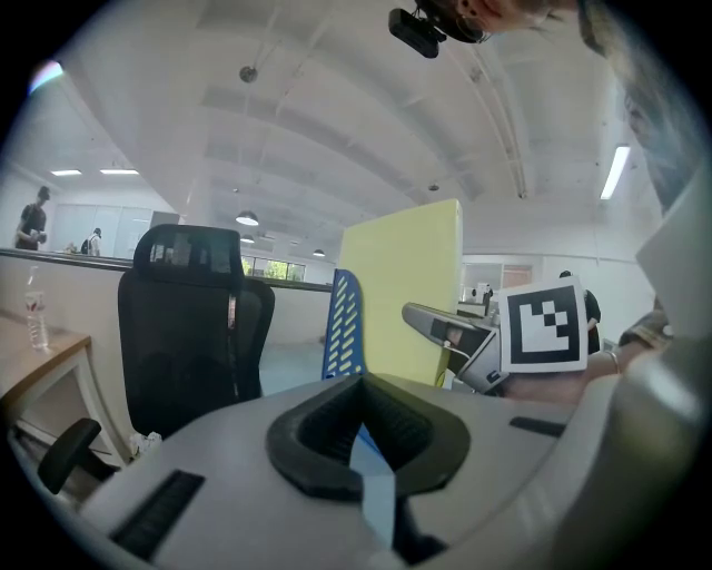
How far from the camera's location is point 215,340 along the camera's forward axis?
39.6 cm

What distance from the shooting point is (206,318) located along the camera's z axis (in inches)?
15.16

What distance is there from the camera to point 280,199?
4298 millimetres

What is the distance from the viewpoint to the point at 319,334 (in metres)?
0.736

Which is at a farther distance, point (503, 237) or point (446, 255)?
point (503, 237)

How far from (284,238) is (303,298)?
6.092 meters

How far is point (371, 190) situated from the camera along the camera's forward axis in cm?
403.1

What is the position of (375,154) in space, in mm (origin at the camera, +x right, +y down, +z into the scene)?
(349, -2654, 2845)

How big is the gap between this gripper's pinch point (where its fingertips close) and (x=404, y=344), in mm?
117

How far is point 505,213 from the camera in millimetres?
2822

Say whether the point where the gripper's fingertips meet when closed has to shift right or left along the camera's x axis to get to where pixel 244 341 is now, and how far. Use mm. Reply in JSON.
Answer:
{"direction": "left", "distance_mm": 351}

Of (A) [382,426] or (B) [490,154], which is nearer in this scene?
(A) [382,426]

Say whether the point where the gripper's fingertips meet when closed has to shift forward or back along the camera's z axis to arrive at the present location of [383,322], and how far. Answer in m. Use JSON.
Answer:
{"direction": "forward", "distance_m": 0.133}

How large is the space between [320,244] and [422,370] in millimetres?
6810

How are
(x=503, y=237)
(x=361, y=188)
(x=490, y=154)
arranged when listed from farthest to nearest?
(x=361, y=188)
(x=503, y=237)
(x=490, y=154)

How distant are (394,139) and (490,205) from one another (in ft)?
8.509

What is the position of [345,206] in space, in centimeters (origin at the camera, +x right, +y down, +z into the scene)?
(-37.4, -238.7, 471.2)

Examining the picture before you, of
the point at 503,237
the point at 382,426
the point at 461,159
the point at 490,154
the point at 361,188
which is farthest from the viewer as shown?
the point at 361,188

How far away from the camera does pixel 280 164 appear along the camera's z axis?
3092 mm

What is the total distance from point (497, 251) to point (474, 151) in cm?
207.5

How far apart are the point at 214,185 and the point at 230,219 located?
1.479m

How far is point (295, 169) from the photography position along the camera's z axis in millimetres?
3309

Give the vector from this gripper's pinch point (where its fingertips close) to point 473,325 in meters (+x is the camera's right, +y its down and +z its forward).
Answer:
(0.099, -0.017, 0.026)

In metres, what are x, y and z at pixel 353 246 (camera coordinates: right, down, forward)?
(-0.009, -0.077, 0.318)

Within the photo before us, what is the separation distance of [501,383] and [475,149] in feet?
11.956

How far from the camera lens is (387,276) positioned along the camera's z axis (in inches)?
10.21

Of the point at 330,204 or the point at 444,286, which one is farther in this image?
the point at 330,204
